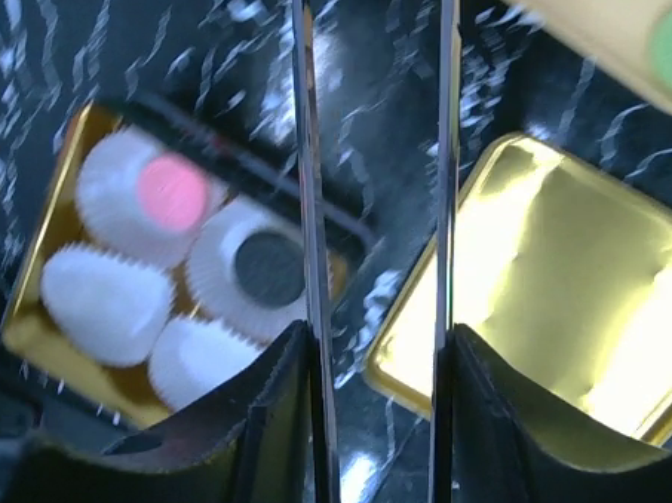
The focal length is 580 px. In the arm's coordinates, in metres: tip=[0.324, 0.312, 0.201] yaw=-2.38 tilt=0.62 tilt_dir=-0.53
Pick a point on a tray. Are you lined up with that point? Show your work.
Tray: pixel (604, 296)
Going straight down, the gripper lands at: (449, 202)
Error right in the picture ≈ 0.088 m
Error up in the picture ≈ -0.051 m
Picture right, in the arm's axes = (cos(yaw), sin(yaw)) = (cos(-2.38), sin(-2.38)) = (-0.724, -0.690)
Picture up, in the arm's axes = (-sin(yaw), cos(yaw)) = (0.690, -0.724)
Move = error right × picture right + error up × picture up = 0.088 × (-0.724, -0.690) + (-0.051) × (0.690, -0.724) = (-0.099, -0.024) m
Goal = tip + move = (0.324, 0.312) + (-0.099, -0.024) = (0.225, 0.288) m
Length of the move = √((-0.099)² + (-0.024)²) = 0.102 m
Lined up (within 0.02 m)? 0.102 ≥ 0.02, so no
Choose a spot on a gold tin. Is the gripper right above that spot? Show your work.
Gold tin: pixel (33, 337)
Going straight down, the gripper lands at: (449, 202)
Error right in the picture ≈ -0.260 m
Error up in the picture ≈ -0.086 m
Picture right, in the arm's axes = (cos(yaw), sin(yaw)) = (cos(-2.38), sin(-2.38)) = (-0.724, -0.690)
Picture up, in the arm's axes = (-sin(yaw), cos(yaw)) = (0.690, -0.724)
Move = error right × picture right + error up × picture up = -0.260 × (-0.724, -0.690) + (-0.086) × (0.690, -0.724) = (0.129, 0.242) m
Goal = tip + move = (0.324, 0.312) + (0.129, 0.242) = (0.453, 0.554) m
Length of the move = √(0.129² + 0.242²) = 0.274 m
Lined up (within 0.02 m)? 0.274 ≥ 0.02, so no
